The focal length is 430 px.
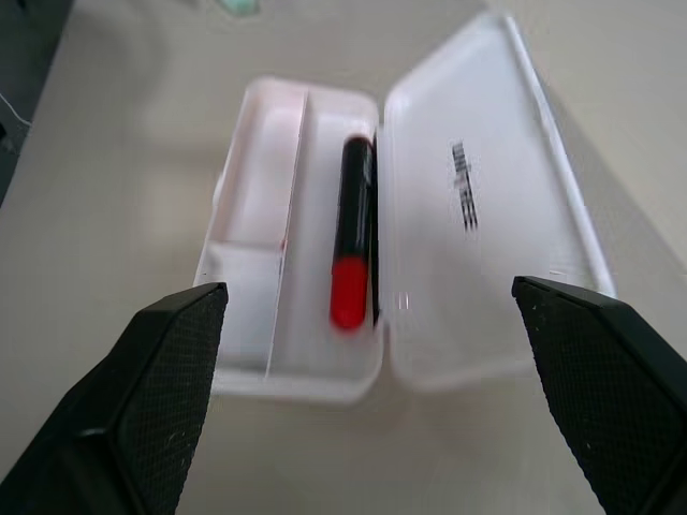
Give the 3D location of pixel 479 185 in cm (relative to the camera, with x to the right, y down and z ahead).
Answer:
(6.5, -3.3, 19.4)

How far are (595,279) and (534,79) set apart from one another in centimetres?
10.5

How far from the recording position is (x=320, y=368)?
7.34 inches

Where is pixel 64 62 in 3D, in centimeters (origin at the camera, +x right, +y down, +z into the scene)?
(-19.0, -13.5, 29.2)

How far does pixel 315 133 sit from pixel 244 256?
10.7 centimetres

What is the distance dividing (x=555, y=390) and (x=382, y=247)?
5.79 inches

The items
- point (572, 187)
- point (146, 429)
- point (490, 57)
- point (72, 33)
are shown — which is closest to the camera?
point (146, 429)

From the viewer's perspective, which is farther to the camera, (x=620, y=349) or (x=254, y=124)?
(x=254, y=124)

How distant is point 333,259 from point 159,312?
0.147m

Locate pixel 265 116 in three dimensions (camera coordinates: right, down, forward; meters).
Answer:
(-0.048, -0.094, 0.283)

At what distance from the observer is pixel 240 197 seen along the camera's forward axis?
24.2 cm

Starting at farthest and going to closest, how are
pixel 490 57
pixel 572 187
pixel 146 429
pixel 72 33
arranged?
pixel 72 33 → pixel 490 57 → pixel 572 187 → pixel 146 429

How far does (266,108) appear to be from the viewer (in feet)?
0.942

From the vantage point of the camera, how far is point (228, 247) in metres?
0.220

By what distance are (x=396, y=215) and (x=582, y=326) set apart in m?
0.169

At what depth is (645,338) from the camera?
0.219 ft

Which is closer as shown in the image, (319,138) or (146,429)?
(146,429)

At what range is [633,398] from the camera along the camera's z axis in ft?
0.206

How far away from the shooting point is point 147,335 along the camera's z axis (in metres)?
0.068

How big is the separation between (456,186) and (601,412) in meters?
0.152

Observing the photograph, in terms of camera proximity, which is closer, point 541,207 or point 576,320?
point 576,320

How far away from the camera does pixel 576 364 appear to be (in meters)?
0.077

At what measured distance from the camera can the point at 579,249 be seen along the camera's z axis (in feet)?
0.472
